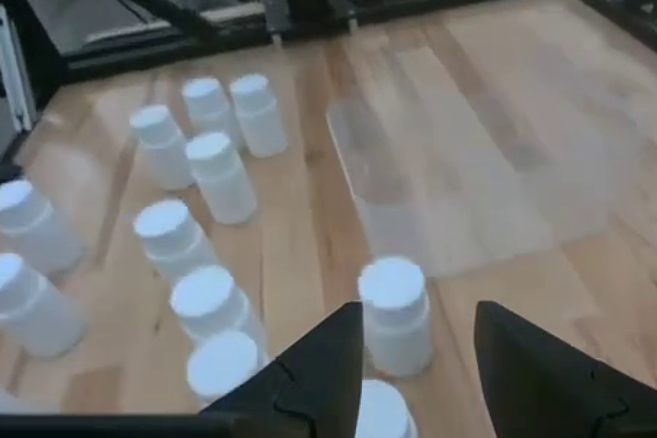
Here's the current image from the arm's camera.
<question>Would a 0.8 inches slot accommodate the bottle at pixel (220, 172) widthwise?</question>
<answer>no</answer>
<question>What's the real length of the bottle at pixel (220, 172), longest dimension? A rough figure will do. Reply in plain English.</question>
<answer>3 inches or so.</answer>
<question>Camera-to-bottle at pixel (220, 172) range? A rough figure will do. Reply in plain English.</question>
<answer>I'd say 14 inches.</answer>
